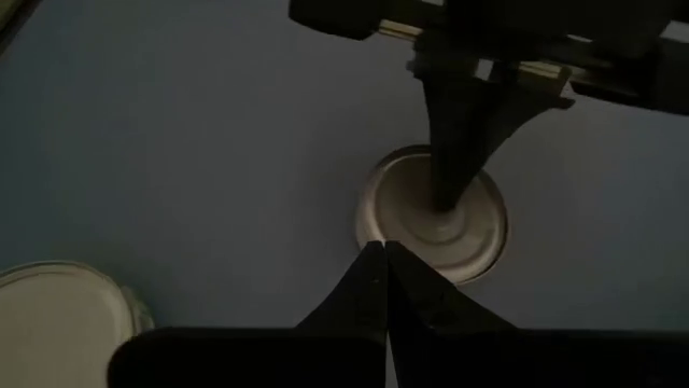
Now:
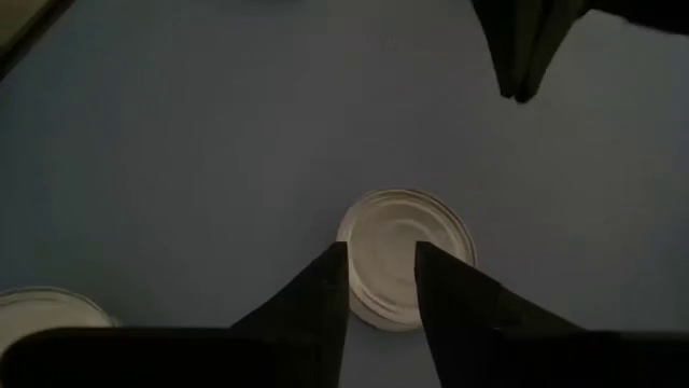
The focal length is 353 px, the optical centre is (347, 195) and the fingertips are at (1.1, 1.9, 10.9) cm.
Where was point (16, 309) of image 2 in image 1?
[33, 284]
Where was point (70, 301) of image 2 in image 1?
[83, 274]
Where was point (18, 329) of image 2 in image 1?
[37, 302]
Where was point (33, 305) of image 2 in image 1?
[48, 279]
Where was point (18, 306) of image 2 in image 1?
[31, 280]
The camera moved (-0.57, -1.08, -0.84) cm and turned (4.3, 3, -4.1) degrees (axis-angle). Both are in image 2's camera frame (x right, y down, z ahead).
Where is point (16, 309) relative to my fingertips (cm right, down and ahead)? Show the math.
Match in image 1: (33, 284)
Lens distortion: small
Without the rotation = (33, 284) rotated by (-4.3, -3, 4.1) degrees = (-16, 293)
Disparity in x = -16 − 16 = -32 px
Pixels from centre = -16 − 347 = -363 px
Depth = (focal length × move right − pixels from centre × move ahead) ÷ disparity = (353 × (-0.57) − (-363) × (-0.84)) ÷ (-32) = (-201.21 − 304.92) ÷ (-32) = -506.13 ÷ (-32) = 15.8 cm
Right of the camera ≈ -15.0 cm
Down from the camera ≈ 5.2 cm
From the fingertips = (right, down, depth) − fingertips = (-15.0, 5.2, 15.8) − (1.1, 1.9, 10.9) = (-16.1, 3.3, 4.9) cm
Between the fingers? no
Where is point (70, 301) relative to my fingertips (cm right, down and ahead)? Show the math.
Match in image 1: (83, 274)
Lens distortion: small
Without the rotation = (83, 274) rotated by (-4.3, -3, 4.1) degrees = (41, 285)
Disparity in x = 41 − 70 = -29 px
Pixels from centre = 41 − 347 = -306 px
Depth = (focal length × move right − pixels from centre × move ahead) ÷ disparity = (353 × (-0.57) − (-306) × (-0.84)) ÷ (-29) = (-201.21 − 257.04) ÷ (-29) = -458.25 ÷ (-29) = 15.8 cm
Right of the camera ≈ -12.6 cm
Down from the camera ≈ 4.8 cm
From the fingertips = (right, down, depth) − fingertips = (-12.6, 4.8, 15.8) − (1.1, 1.9, 10.9) = (-13.7, 2.9, 4.9) cm
Between the fingers? no
